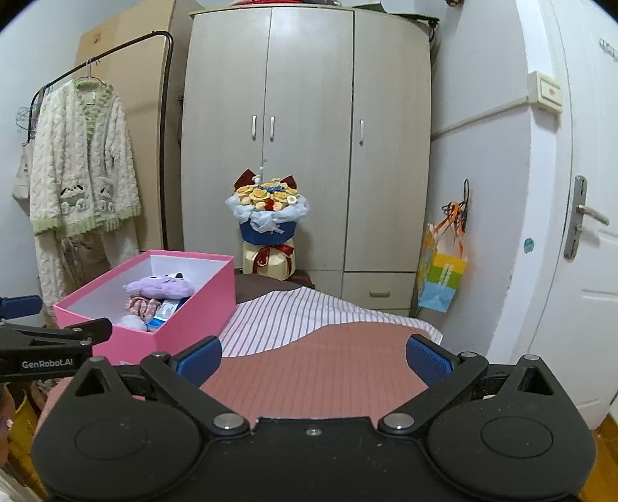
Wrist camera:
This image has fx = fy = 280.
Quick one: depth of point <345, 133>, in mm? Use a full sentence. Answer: Along the camera's viewing axis, point <345, 133> is 1044 mm out.
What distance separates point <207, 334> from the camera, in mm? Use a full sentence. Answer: From the viewpoint of this photo, point <207, 334> is 423 mm away.
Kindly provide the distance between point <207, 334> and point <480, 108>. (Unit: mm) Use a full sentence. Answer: Going straight from point <207, 334> to point <480, 108> covers 958 mm.
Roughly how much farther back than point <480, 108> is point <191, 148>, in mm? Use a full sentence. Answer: Compared with point <480, 108>, point <191, 148> is farther from the lens by 346 mm.
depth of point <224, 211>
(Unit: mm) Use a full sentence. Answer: In this image, the depth of point <224, 211> is roughly 1128 mm.
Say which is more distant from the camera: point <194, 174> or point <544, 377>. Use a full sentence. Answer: When point <194, 174> and point <544, 377> are compared by camera distance, the farther is point <194, 174>.
